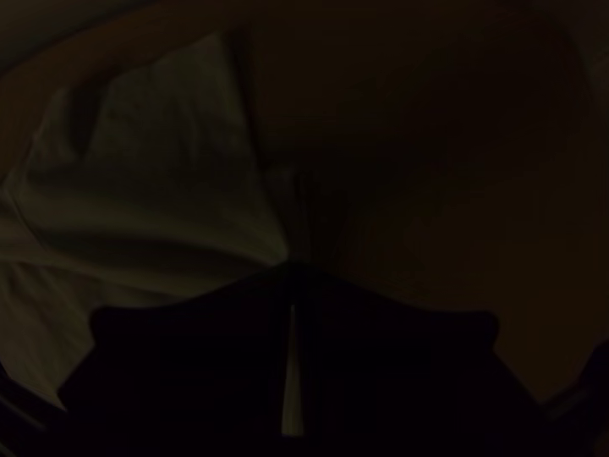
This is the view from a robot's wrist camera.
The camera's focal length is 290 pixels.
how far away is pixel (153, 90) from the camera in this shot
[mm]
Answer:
123 mm
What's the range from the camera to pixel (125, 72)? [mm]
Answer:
132 mm
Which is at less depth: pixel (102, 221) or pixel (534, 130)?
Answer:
Pixel (102, 221)
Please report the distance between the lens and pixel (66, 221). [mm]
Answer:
119 mm
